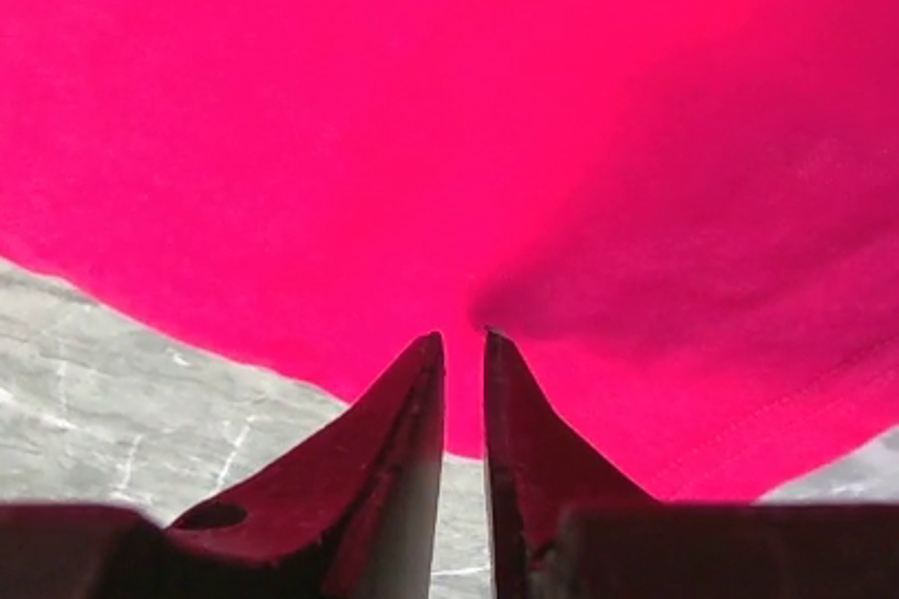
[request] Gripper aimed at the red fabric near x=727, y=62, within 40 mm?
[reply] No.
[request] What depth would a depth sensor at the camera report for the red fabric near x=727, y=62 (mm)?
[reply] Approximately 116 mm.
